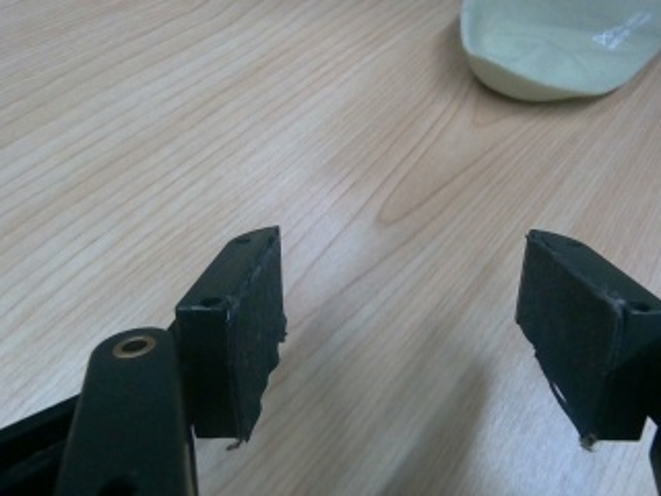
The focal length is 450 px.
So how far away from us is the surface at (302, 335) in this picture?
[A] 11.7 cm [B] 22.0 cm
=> [A] 11.7 cm
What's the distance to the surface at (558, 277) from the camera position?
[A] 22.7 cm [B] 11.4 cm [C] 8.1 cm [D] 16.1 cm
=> [C] 8.1 cm
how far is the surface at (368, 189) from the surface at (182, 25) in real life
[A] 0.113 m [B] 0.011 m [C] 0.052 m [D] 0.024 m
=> [A] 0.113 m
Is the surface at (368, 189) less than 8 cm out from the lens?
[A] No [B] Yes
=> [A] No
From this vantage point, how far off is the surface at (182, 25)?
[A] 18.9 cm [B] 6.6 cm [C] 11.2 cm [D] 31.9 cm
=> [A] 18.9 cm
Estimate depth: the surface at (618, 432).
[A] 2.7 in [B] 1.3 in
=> [A] 2.7 in
